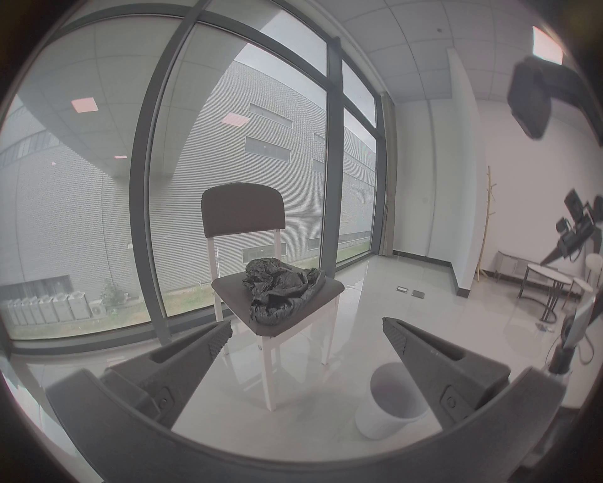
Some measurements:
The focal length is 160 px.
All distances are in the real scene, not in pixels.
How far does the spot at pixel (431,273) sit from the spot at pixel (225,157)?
Straight line: 8.8 feet.
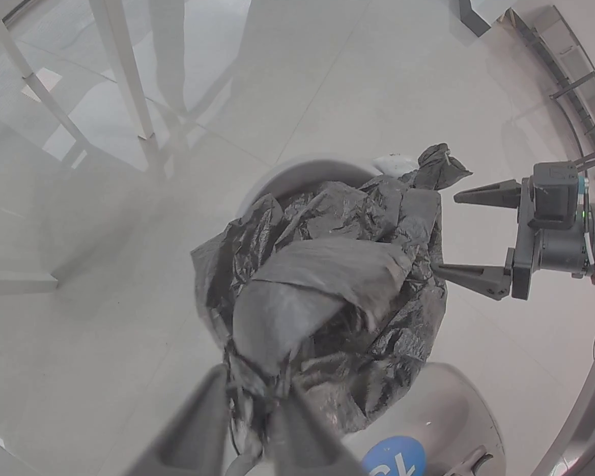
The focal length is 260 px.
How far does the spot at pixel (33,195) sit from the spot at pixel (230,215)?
Straight line: 1.3 feet.
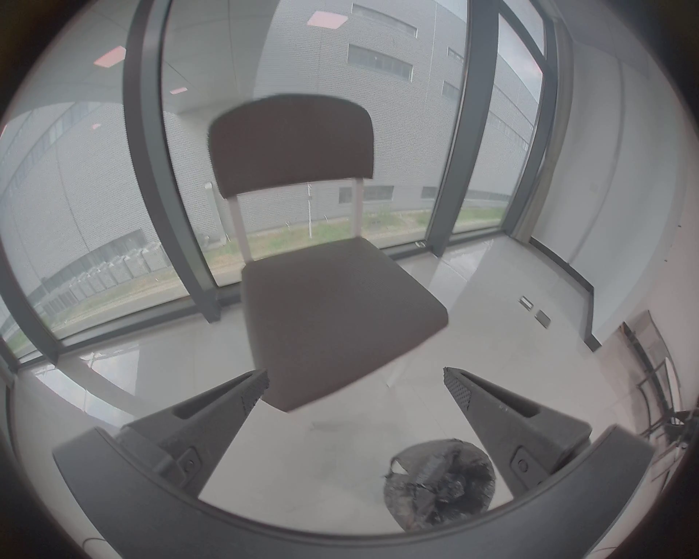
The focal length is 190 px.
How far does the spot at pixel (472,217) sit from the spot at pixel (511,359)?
Straight line: 4.2 feet.
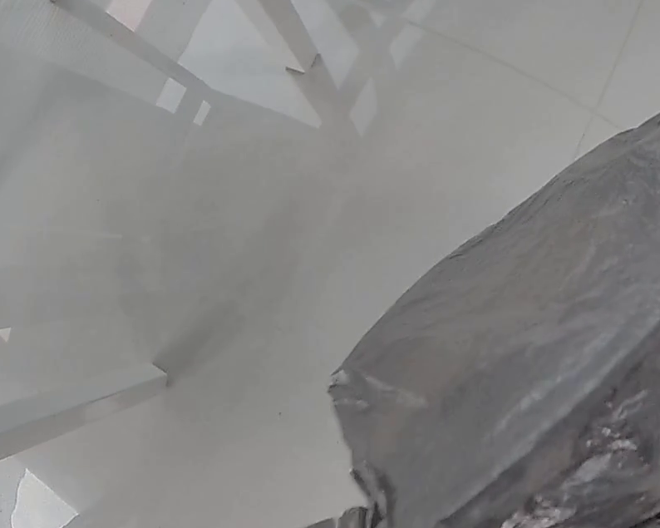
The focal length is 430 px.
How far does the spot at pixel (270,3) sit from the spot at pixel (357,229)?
Straight line: 0.6 feet.
